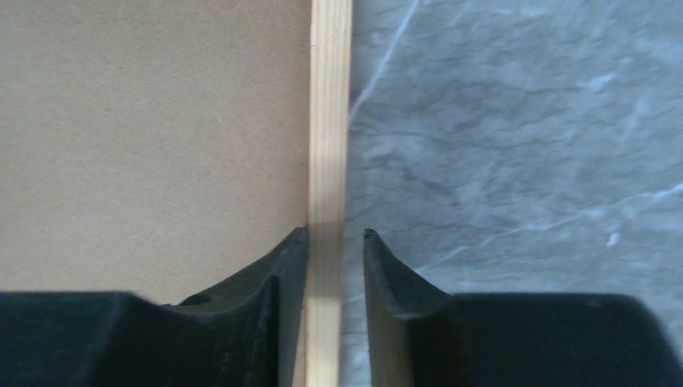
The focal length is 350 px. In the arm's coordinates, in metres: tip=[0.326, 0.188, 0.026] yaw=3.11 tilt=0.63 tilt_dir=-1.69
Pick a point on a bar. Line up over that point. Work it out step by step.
Bar: pixel (330, 121)
Going straight down, the gripper lands at: (334, 235)
Offset right in the image: about -0.002 m
Offset up in the image: about 0.048 m
Image right, in the arm's axes = (cos(yaw), sin(yaw)) = (cos(3.11), sin(3.11)) = (-1.000, 0.032)
Image up, in the arm's axes = (-sin(yaw), cos(yaw)) = (-0.032, -1.000)
Move = offset right * image right + offset up * image up = -0.002 * (-1.000, 0.032) + 0.048 * (-0.032, -1.000) = (0.000, -0.048) m
Goal = tip + move = (0.326, 0.188) + (0.000, -0.048) = (0.326, 0.140) m
Length of the move = sqrt(0.000^2 + (-0.048)^2) = 0.048 m
Lined up to begin with (within 0.02 m)? 0.048 >= 0.02, so no
